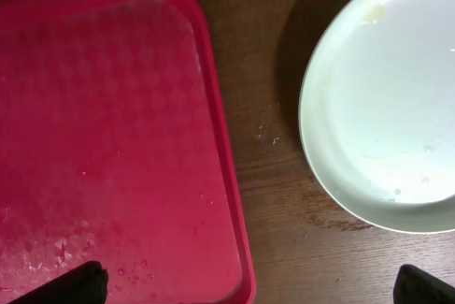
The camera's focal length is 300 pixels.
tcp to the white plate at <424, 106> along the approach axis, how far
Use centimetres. 15.8 centimetres in the pointing direction.
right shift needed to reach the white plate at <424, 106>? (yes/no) Yes
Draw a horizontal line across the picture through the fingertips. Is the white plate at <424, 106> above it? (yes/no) Yes.
